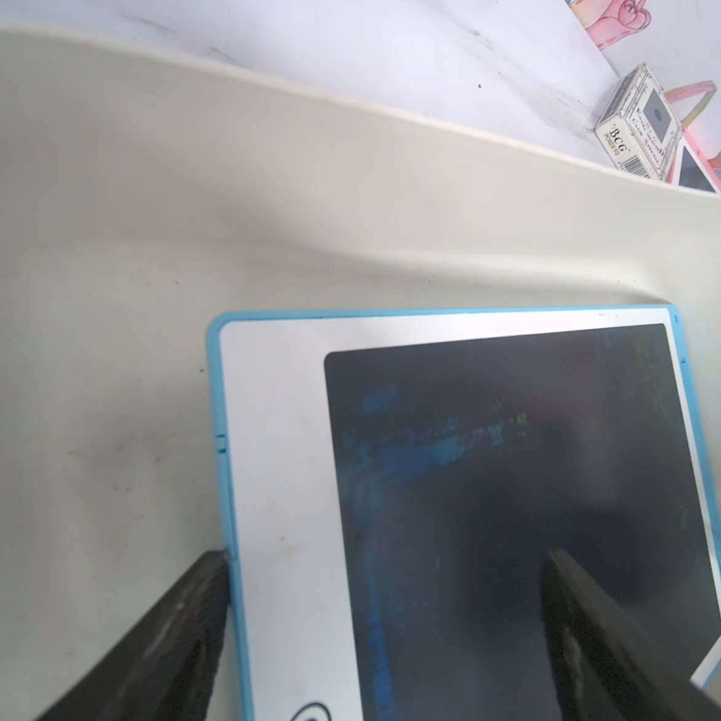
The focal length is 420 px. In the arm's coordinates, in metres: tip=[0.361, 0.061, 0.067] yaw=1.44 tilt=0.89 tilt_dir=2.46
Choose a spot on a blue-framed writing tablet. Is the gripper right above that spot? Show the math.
Blue-framed writing tablet: at (475, 430)
Spot straight below the gripper: (364, 566)
Gap right in the picture: about 0.044 m
Gap up in the picture: about 0.033 m
Picture right, in the arm's axes = (cos(yaw), sin(yaw)) = (cos(1.44), sin(1.44)) = (0.130, 0.991)
Picture up, in the arm's axes = (-sin(yaw), cos(yaw)) = (-0.991, 0.130)
Move = gap right * picture right + gap up * picture up = 0.044 * (0.130, 0.991) + 0.033 * (-0.991, 0.130) = (-0.027, 0.048) m
Target = tip + move = (0.361, 0.061) + (-0.027, 0.048) = (0.334, 0.109) m
Length of the move = sqrt((-0.027)^2 + 0.048^2) = 0.055 m
Lined up (within 0.02 m)? 0.055 >= 0.02, so no
